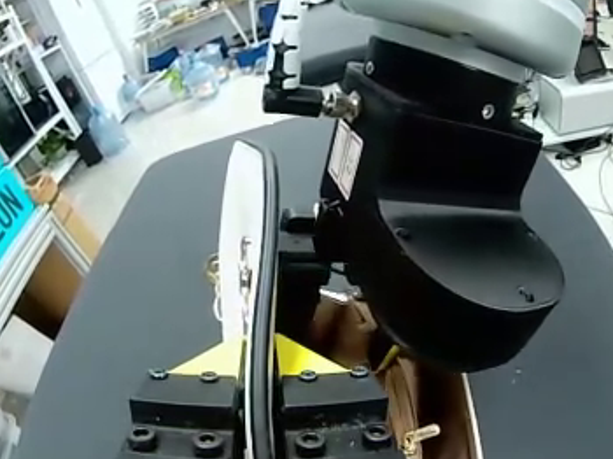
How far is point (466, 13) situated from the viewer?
8.3cm

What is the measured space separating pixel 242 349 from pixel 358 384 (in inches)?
1.46

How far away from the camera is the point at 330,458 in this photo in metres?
0.068

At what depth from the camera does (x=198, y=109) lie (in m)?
3.462

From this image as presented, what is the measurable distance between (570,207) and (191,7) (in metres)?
5.161

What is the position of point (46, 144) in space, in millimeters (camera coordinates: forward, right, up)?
(3060, -2656, 852)

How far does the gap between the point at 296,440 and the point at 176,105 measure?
4227 millimetres

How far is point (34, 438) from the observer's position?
0.987ft

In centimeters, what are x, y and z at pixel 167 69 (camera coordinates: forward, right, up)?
(384.7, -160.5, 188.6)

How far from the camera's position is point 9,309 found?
0.644 meters

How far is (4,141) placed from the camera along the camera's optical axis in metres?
2.363

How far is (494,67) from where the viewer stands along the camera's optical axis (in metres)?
0.099

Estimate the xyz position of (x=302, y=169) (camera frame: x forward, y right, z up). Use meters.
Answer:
(0.568, -0.006, 0.093)

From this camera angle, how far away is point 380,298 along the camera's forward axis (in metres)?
0.113

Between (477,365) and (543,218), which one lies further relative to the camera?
(543,218)

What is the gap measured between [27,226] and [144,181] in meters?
0.424

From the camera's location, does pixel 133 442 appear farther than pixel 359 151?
No

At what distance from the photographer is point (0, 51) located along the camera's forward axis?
7.147 ft

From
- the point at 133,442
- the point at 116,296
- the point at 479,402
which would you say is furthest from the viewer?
the point at 116,296

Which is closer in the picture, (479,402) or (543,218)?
(479,402)

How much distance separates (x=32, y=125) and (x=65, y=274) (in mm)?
2726

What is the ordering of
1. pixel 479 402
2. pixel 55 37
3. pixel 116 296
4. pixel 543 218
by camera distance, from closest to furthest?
pixel 479 402
pixel 543 218
pixel 116 296
pixel 55 37

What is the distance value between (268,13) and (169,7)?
4.964ft
